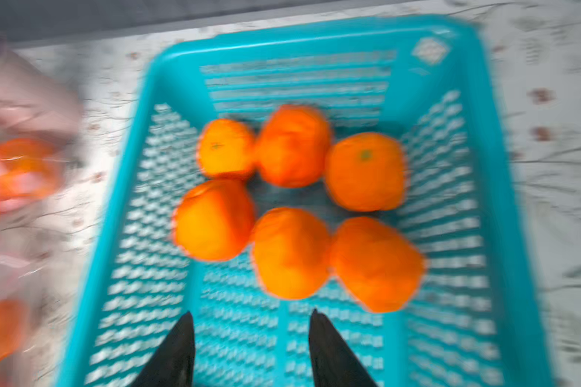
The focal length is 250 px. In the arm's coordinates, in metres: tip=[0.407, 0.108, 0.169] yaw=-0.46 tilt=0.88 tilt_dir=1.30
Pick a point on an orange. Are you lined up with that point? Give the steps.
Orange: pixel (292, 237)
Going straight down, the gripper lands at: (293, 309)
Offset right in the picture ≈ 0.007 m
Offset up in the picture ≈ 0.051 m
Picture right, in the arm's axes = (cos(yaw), sin(yaw)) = (cos(-0.46), sin(-0.46)) = (0.896, -0.444)
Picture up, in the arm's axes = (-sin(yaw), cos(yaw)) = (0.444, 0.896)
Move = offset right * picture right + offset up * picture up = 0.007 * (0.896, -0.444) + 0.051 * (0.444, 0.896) = (0.029, 0.043) m
New position = tip + move = (0.407, 0.108) + (0.029, 0.043) = (0.436, 0.151) m
Distance to move = sqrt(0.029^2 + 0.043^2) = 0.052 m
Lined up (within 0.02 m)? 0.052 >= 0.02, so no
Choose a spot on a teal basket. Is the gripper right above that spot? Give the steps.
Teal basket: pixel (395, 76)
Going straight down, the gripper lands at: (293, 309)
Offset right in the picture ≈ 0.104 m
Offset up in the picture ≈ 0.179 m
Picture right, in the arm's axes = (cos(yaw), sin(yaw)) = (cos(-0.46), sin(-0.46)) = (0.896, -0.444)
Picture up, in the arm's axes = (-sin(yaw), cos(yaw)) = (0.444, 0.896)
Move = offset right * picture right + offset up * picture up = 0.104 * (0.896, -0.444) + 0.179 * (0.444, 0.896) = (0.173, 0.114) m
New position = tip + move = (0.407, 0.108) + (0.173, 0.114) = (0.580, 0.222) m
Distance to move = sqrt(0.173^2 + 0.114^2) = 0.207 m
Lined up (within 0.02 m)? 0.207 >= 0.02, so no
